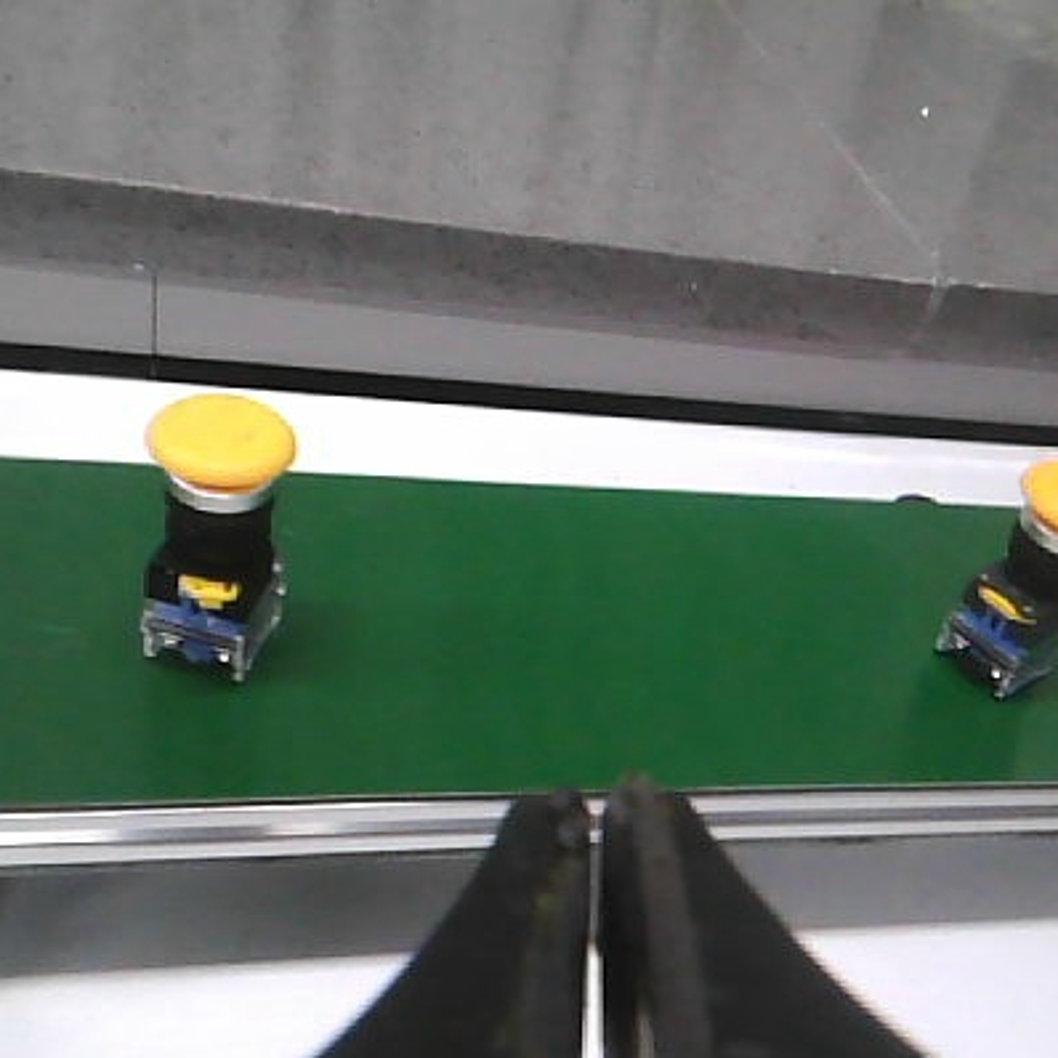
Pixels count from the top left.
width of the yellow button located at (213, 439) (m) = 0.036
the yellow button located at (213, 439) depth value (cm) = 33.8
